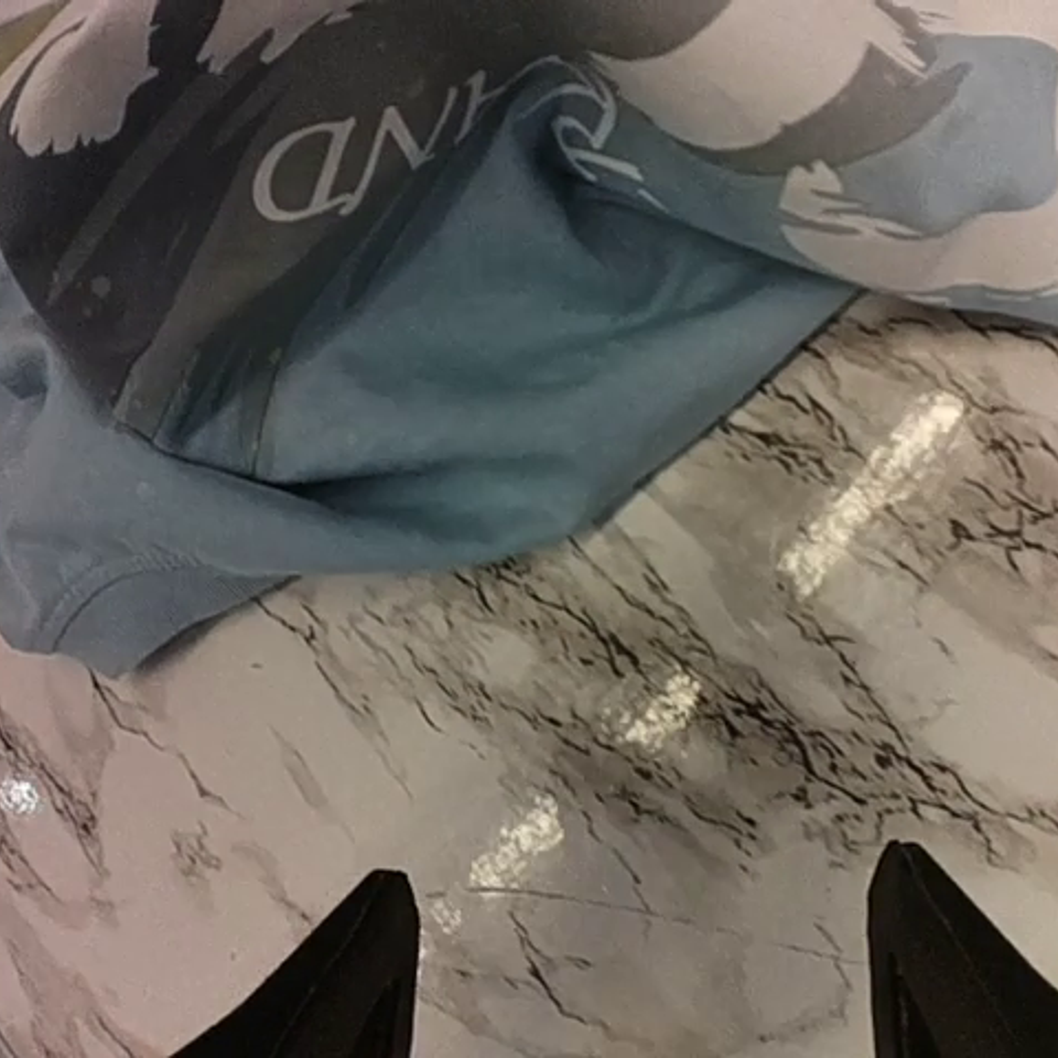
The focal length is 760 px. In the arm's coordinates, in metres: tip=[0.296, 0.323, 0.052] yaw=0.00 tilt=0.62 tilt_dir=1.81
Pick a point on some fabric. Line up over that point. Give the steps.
Fabric: pixel (340, 285)
Going straight down, the gripper lands at: (663, 831)
Error right in the image ≈ -0.044 m
Error up in the image ≈ 0.092 m
Image right, in the arm's axes = (cos(yaw), sin(yaw)) = (cos(0.00), sin(0.00)) = (1.000, 0.000)
Image up, in the arm's axes = (-sin(yaw), cos(yaw)) = (0.000, 1.000)
Move = error right × image right + error up × image up = -0.044 × (1.000, 0.000) + 0.092 × (0.000, 1.000) = (-0.044, 0.092) m
Goal = tip + move = (0.296, 0.323) + (-0.044, 0.092) = (0.252, 0.415) m
Length of the move = √((-0.044)² + 0.092²) = 0.102 m
Lined up before moving (within 0.02 m)? 0.102 ≥ 0.02, so no
